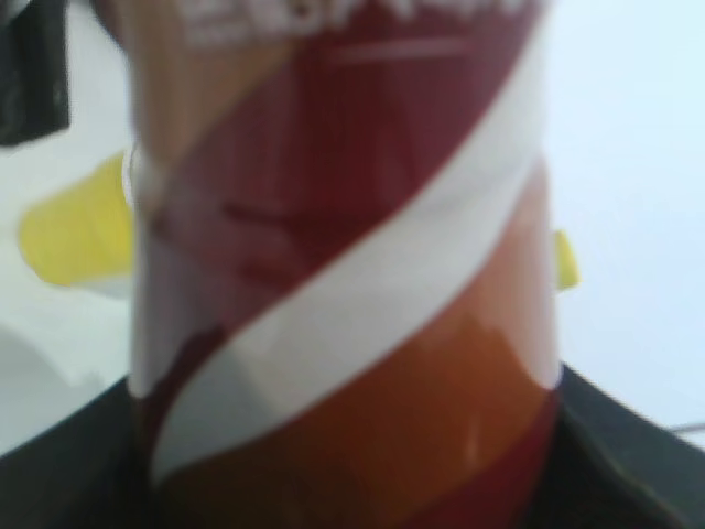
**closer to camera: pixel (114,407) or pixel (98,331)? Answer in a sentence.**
Of pixel (114,407) and pixel (98,331), the one in front from the camera's view is pixel (114,407).

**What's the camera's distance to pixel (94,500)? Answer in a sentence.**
In camera coordinates, pixel (94,500) has a depth of 6 cm.

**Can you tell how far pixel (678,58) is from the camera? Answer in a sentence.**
Along the camera's viewing axis, pixel (678,58) is 40 cm out.

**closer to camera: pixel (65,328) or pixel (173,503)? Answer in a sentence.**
Of pixel (65,328) and pixel (173,503), the shallower in depth is pixel (173,503).

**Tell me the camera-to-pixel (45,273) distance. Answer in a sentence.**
Looking through the camera, pixel (45,273) is about 25 cm away.

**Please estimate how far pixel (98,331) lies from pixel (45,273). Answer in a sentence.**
Measured in 3D, the distance from pixel (98,331) to pixel (45,273) is 4 cm.

